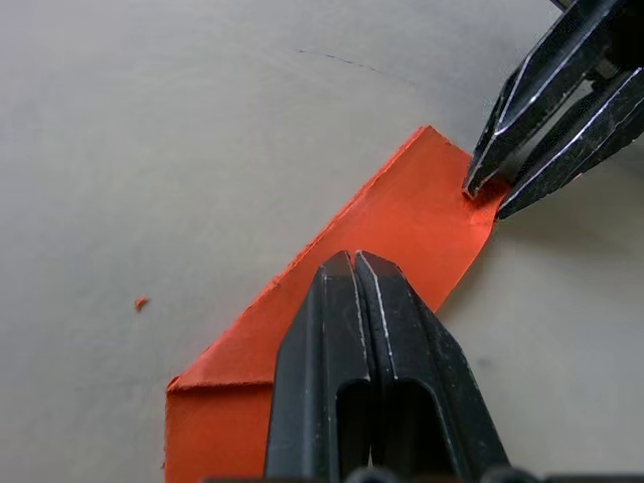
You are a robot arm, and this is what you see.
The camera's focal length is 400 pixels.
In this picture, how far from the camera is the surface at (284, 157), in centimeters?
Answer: The depth is 12.3cm.
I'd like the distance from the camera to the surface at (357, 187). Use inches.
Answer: Its depth is about 4.8in.
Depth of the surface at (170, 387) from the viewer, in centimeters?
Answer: 8.5cm.
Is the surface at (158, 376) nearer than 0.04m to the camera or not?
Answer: nope
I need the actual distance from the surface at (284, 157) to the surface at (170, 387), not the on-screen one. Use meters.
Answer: ~0.072m
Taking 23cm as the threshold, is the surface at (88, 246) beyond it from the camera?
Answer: nope
